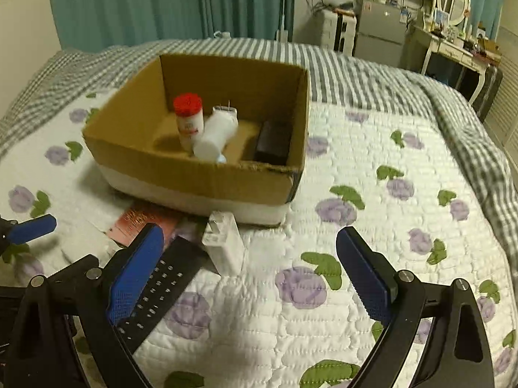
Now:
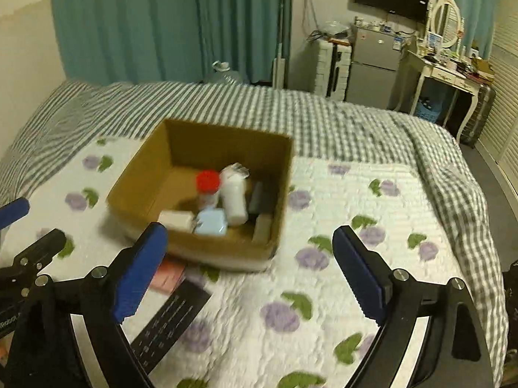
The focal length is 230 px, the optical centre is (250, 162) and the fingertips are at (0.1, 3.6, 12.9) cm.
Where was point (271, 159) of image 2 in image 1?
[282, 96]
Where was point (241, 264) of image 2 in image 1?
[249, 214]
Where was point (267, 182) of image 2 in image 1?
[277, 122]
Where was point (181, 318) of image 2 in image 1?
[167, 289]
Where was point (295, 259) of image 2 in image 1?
[315, 212]
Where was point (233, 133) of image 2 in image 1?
[237, 67]
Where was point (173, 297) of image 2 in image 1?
[160, 262]
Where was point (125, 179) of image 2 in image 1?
[109, 111]
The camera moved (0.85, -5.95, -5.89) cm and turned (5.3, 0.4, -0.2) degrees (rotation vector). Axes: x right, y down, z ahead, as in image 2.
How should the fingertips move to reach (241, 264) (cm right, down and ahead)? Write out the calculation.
Same point in image 1: (249, 214)
Lens distortion: too large to triangulate
Depth ≈ 26.7 cm
Right of the camera ≈ -1.1 cm
Down from the camera ≈ 12.7 cm
From the fingertips = (right, down, depth) - fingertips = (-1.1, 12.7, 26.7) - (0.1, 3.6, 12.9) = (-1.2, 9.1, 13.8) cm
Between the fingers? no
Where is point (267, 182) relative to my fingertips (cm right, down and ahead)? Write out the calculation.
Same point in image 1: (277, 122)
Lens distortion: small
Without the rotation = (277, 122) rotated by (-5.3, -0.4, 0.2) degrees = (275, 144)
Shift in y = 144 - 182 = -38 px
Pixels from centre = 144 - 162 = -18 px
Depth = (focal length · move down - pixels from centre · move ahead) / shift = (230 · (-5.95) - (-18) · (-5.89)) / (-38) = (-1368.5 - 106.02) / (-38) = -1474.52 / (-38) = 38.8 cm
Right of the camera = (x - centre x) · depth / focal length = (267 - 250) · 38.8 / 230 = 2.9 cm
Down from the camera = (y - centre y) · depth / focal length = (182 - 162) · 38.8 / 230 = 3.4 cm
From the fingertips = (right, down, depth) - fingertips = (2.9, 3.4, 38.8) - (0.1, 3.6, 12.9) = (2.8, -0.2, 25.9) cm
Between the fingers? no
